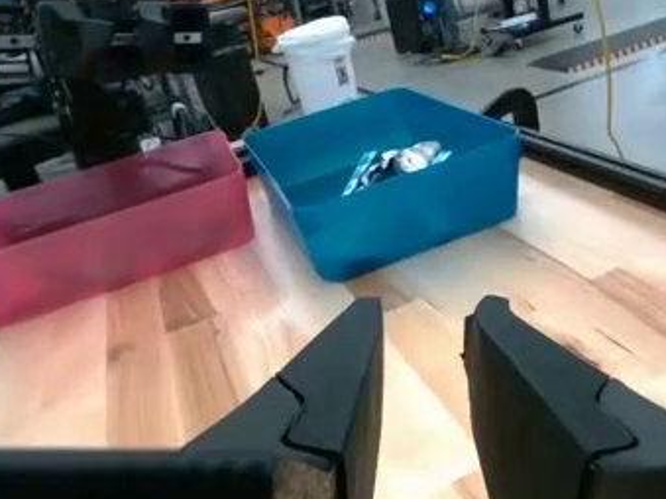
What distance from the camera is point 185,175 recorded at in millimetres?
681

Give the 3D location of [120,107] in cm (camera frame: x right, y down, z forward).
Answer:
(-22.1, -14.9, 66.8)

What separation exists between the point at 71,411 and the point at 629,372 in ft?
1.03

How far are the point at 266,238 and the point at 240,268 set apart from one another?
51 millimetres

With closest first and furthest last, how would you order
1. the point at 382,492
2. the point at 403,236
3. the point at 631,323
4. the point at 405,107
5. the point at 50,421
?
the point at 382,492
the point at 631,323
the point at 50,421
the point at 403,236
the point at 405,107

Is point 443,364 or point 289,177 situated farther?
point 289,177

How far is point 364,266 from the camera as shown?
45.8 cm

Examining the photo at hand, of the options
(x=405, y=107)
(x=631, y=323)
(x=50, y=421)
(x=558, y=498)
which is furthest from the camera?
(x=405, y=107)

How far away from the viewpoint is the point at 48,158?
1111 millimetres

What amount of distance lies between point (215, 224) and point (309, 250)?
0.14 m

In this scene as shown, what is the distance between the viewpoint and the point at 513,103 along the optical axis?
68.9cm

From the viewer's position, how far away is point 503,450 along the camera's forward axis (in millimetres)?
89

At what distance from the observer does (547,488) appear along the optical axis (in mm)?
74

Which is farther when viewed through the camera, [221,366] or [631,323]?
[221,366]

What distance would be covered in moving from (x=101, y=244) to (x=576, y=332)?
1.266 ft

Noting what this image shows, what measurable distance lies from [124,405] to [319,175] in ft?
1.22

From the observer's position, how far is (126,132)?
0.68 metres

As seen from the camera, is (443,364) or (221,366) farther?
(221,366)

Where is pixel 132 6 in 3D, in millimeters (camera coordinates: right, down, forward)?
(-167, -203, 529)

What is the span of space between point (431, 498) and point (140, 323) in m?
0.28

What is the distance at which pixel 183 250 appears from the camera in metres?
0.56

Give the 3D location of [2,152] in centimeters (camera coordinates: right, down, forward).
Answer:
(-55.7, -16.5, 109.0)

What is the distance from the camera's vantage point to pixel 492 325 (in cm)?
9.3
